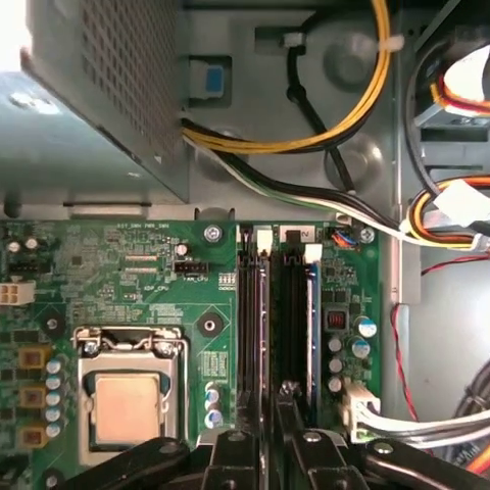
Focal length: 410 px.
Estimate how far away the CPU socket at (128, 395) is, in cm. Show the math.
Actual size: about 5.0 cm
Edges: (78, 397), (187, 393)
Apparent size = sqrt((187 - 78)^2 + (397 - 393)^2) = 109 px
Distance from the camera = focal length * actual size / apparent size = 410 * 5.0 / 109 = 18.8 cm
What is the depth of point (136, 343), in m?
0.189
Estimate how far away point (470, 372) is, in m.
0.206
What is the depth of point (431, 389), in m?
0.204
